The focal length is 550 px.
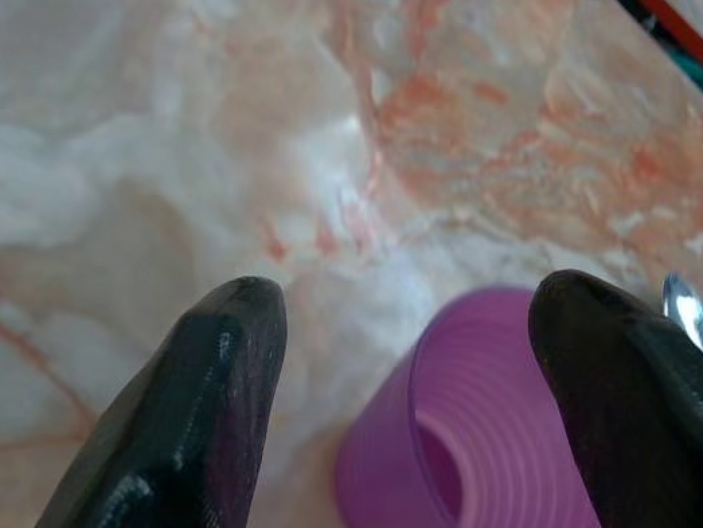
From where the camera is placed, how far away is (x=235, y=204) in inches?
9.33

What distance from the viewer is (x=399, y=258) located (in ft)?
0.83

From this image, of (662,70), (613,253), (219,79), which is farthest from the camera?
(662,70)

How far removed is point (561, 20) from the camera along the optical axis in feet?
1.50

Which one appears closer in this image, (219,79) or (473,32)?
(219,79)

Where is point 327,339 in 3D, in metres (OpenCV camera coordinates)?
(-0.009, 0.030, 0.219)

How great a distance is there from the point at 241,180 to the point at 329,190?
0.138 feet

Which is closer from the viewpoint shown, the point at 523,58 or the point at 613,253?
the point at 613,253

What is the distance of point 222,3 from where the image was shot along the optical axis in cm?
30.5

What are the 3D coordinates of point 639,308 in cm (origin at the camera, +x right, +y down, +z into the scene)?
(4.3, 0.7, 7.9)

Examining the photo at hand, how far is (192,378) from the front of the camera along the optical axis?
0.07 meters

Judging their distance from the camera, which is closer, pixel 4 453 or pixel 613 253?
pixel 4 453

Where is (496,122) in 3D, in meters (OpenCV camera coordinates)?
(0.092, -0.089, 0.341)

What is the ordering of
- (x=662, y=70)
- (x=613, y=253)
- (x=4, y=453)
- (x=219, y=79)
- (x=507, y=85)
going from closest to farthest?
(x=4, y=453) → (x=219, y=79) → (x=613, y=253) → (x=507, y=85) → (x=662, y=70)

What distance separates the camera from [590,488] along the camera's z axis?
0.267 feet

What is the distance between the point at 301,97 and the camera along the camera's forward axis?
288 mm

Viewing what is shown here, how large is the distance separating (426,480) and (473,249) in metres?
0.18

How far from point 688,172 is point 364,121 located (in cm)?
27.0

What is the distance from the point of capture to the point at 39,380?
0.574 feet

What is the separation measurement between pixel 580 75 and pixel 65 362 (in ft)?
1.32

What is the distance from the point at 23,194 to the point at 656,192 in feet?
1.22

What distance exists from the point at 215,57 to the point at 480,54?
19.2cm

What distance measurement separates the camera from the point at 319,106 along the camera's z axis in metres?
0.29
